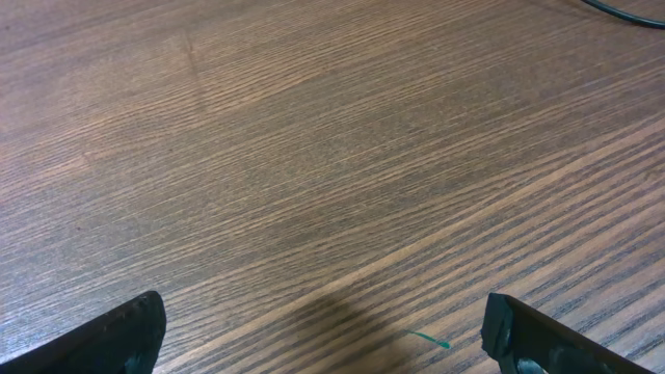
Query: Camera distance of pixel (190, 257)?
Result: about 0.157 m
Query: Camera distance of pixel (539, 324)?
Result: about 0.074 m
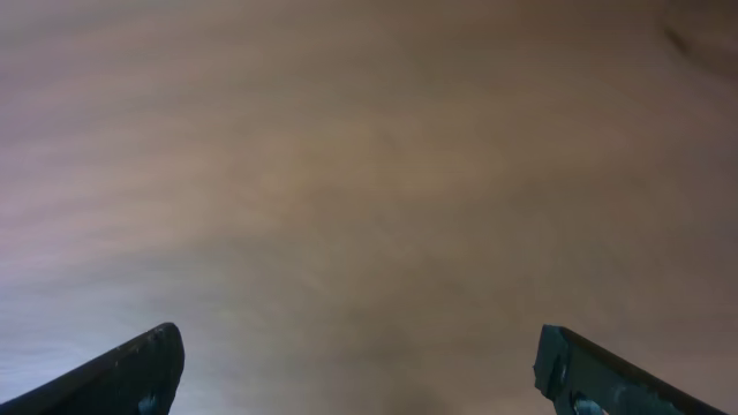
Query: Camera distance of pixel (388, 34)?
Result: about 0.388 m
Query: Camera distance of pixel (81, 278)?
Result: about 0.232 m
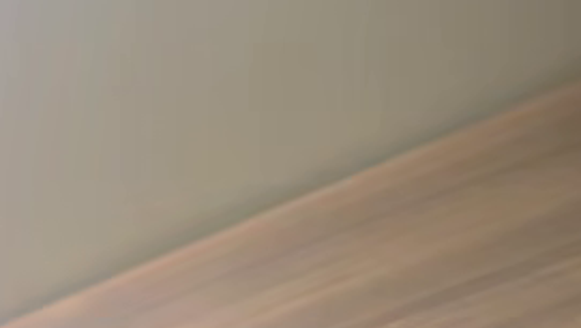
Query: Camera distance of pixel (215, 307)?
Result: about 0.554 m
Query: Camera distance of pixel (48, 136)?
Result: about 0.667 m
